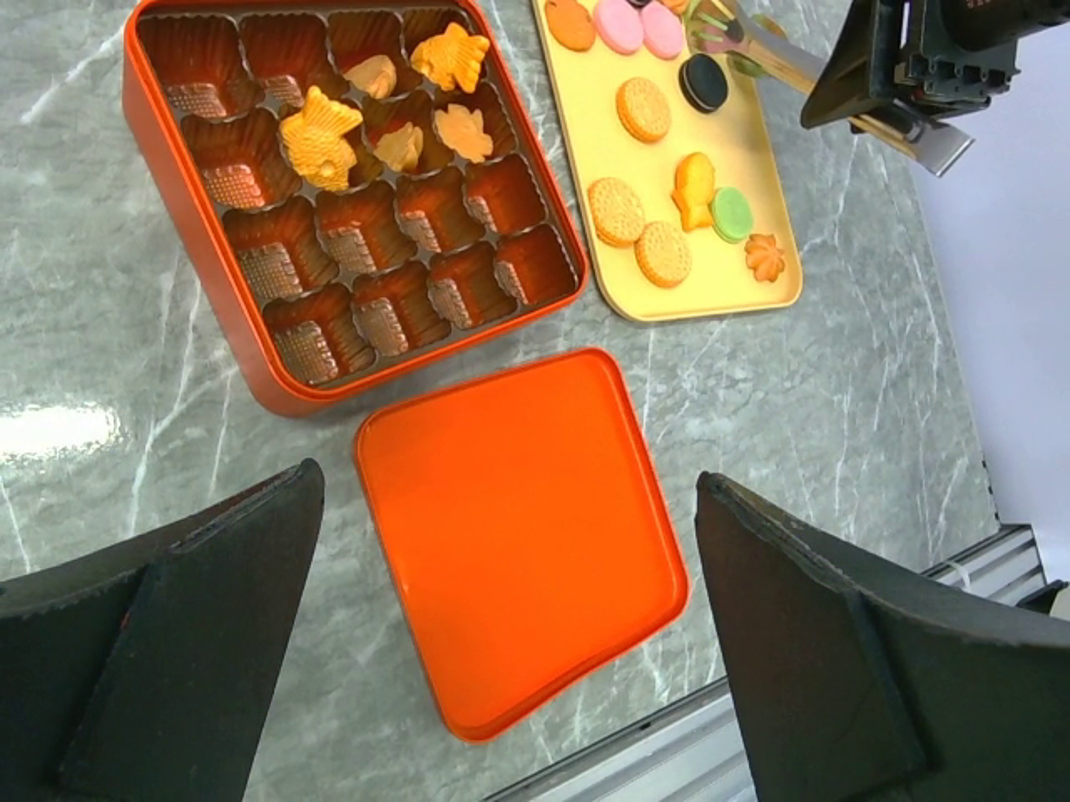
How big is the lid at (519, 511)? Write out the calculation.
True size ≈ 18.6 cm
Opposite edges: (476, 380), (574, 680)
Size in the image = √((574 - 476)² + (680 - 380)²) = 316 px
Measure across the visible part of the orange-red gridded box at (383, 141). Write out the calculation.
True size ≈ 19.3 cm
Opposite edges: (177, 229), (514, 86)
Size in the image = √((514 - 177)² + (229 - 86)²) = 366 px
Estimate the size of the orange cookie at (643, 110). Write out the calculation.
True size ≈ 4.7 cm
Opposite edges: (629, 81), (658, 139)
Size in the image = √((658 - 629)² + (139 - 81)²) = 65 px
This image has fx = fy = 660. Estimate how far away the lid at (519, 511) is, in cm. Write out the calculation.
Depth = focal length · true size / size in the image = 660 · 18.6 / 316 = 38.8 cm
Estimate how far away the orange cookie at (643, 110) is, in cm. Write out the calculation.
Depth = focal length · true size / size in the image = 660 · 4.7 / 65 = 47.7 cm
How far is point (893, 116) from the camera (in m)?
0.39
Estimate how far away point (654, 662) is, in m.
0.42
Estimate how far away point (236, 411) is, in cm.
31.5
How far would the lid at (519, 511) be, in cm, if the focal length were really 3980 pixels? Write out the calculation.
Depth = focal length · true size / size in the image = 3980 · 18.6 / 316 = 234.3 cm
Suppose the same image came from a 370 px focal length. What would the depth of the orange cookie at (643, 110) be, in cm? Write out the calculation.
Depth = focal length · true size / size in the image = 370 · 4.7 / 65 = 26.8 cm
